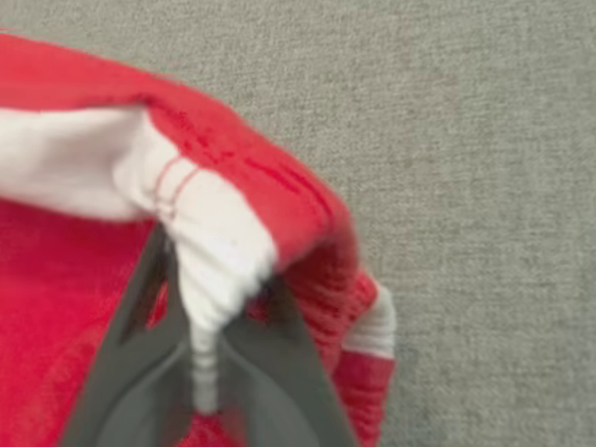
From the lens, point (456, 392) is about 130mm away.
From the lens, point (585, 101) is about 162mm away.
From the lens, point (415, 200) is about 155mm away.
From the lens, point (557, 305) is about 136mm away.
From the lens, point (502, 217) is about 149mm away.
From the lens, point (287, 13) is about 202mm away.
